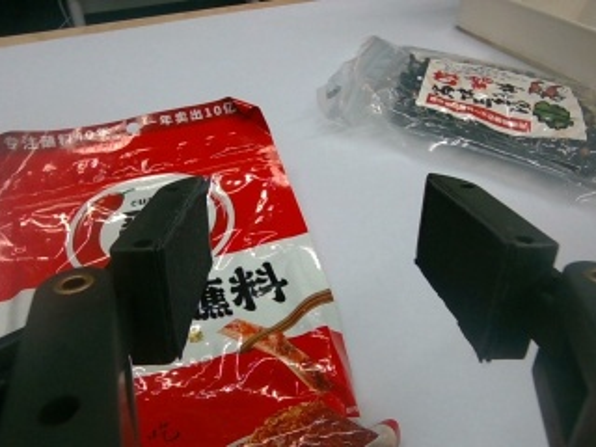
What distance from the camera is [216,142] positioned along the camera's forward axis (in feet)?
0.796

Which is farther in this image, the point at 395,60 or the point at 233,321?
the point at 395,60

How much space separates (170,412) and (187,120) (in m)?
0.167

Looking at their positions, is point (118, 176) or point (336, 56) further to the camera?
point (336, 56)

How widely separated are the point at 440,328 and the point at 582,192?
0.163 metres

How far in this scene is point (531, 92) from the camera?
1.090 ft

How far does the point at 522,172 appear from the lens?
0.294m

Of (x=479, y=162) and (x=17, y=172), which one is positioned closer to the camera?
(x=17, y=172)

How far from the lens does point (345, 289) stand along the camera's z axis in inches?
8.15

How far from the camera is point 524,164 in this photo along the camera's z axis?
0.291 metres

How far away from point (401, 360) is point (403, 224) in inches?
3.52

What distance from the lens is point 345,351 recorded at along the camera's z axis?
0.180m

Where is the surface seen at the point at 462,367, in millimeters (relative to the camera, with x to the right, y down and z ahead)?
(74, 65, 183)

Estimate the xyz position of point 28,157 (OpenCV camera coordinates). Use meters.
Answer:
(-0.149, -0.037, 0.220)

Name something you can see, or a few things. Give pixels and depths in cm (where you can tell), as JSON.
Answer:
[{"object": "clear bag", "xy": [501, 107]}, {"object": "cream box", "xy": [574, 36], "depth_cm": 38.7}, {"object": "red packet", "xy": [129, 187], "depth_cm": 22.4}]

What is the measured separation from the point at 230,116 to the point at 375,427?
18.5cm

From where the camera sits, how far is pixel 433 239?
0.343ft

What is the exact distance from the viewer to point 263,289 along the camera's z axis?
19.4cm
